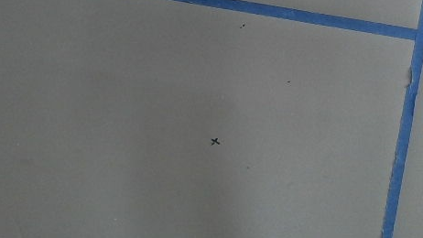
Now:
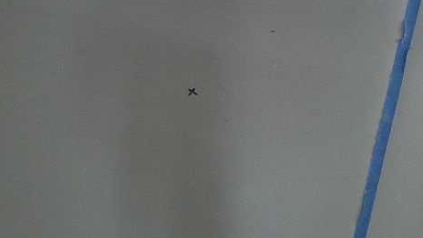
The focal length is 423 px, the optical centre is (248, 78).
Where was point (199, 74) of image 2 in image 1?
[220, 124]
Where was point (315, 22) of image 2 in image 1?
[327, 72]
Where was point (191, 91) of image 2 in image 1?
[214, 141]
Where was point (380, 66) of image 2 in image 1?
[390, 110]
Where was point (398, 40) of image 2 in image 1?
[406, 86]
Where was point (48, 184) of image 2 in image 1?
[80, 234]
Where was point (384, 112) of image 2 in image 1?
[396, 153]
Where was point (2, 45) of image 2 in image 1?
[34, 104]
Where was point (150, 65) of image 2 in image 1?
[174, 117]
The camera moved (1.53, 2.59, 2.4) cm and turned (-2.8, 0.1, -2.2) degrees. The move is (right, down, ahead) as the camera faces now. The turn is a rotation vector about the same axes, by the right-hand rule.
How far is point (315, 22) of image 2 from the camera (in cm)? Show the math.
Same point in image 1: (327, 72)
Lens distortion: small
With the camera's turn undone = (327, 72) rotated by (2.8, -0.1, 2.2) degrees = (327, 54)
Disparity in y = 54 − 22 = 32 px
Pixels from centre = 54 − 78 = -24 px
Depth = (focal length × move down − pixels from centre × move ahead) / disparity = (423 × 2.59 − (-24) × 2.4) / 32 = (1095.57 − (-57.6)) / 32 = 1153.17 / 32 = 36.0 cm
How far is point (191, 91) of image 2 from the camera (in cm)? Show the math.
Same point in image 1: (214, 141)
Lens distortion: small
With the camera's turn undone = (214, 141) rotated by (2.8, -0.1, 2.2) degrees = (211, 119)
Disparity in y = 119 − 91 = 28 px
Pixels from centre = 119 − 78 = 41 px
Depth = (focal length × move down − pixels from centre × move ahead) / disparity = (423 × 2.59 − 41 × 2.4) / 28 = (1095.57 − 98.4) / 28 = 997.17 / 28 = 35.6 cm
